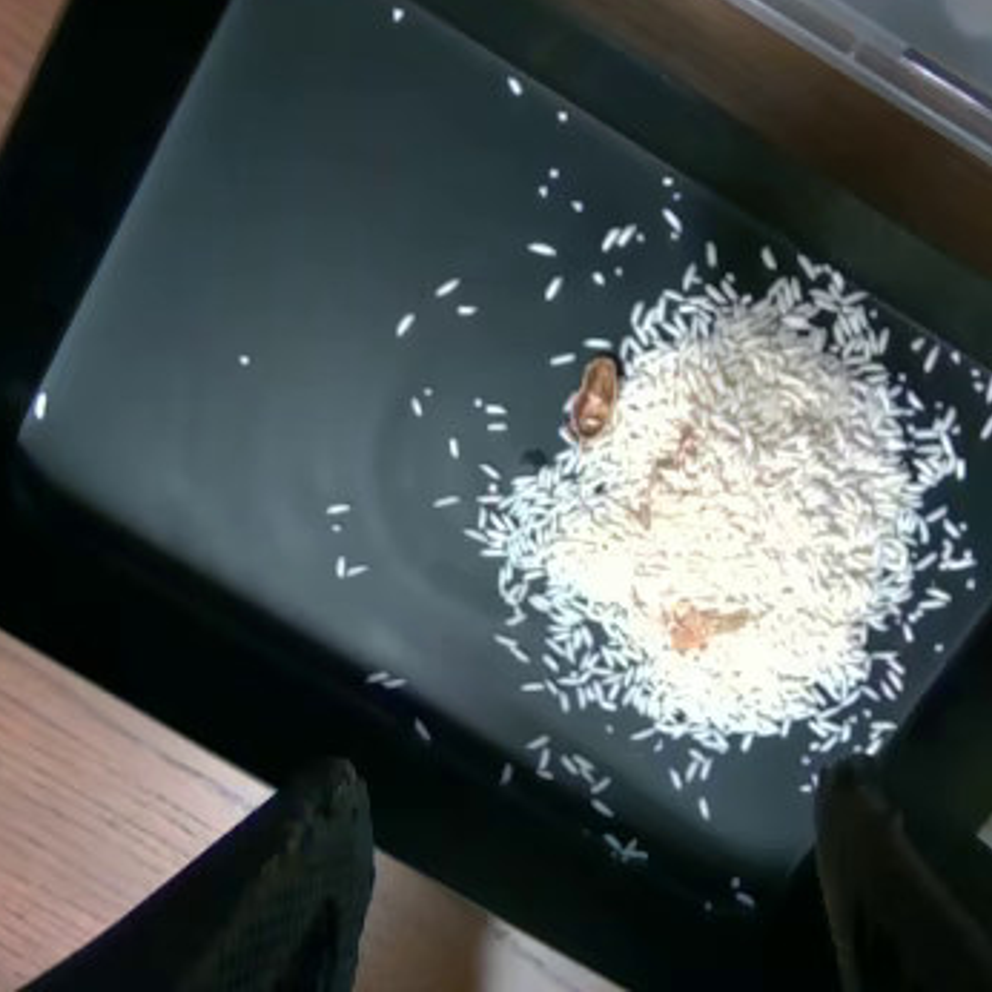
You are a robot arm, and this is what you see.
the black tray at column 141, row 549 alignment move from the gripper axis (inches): 5 left, then 2 down
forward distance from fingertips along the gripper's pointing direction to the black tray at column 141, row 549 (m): 0.15
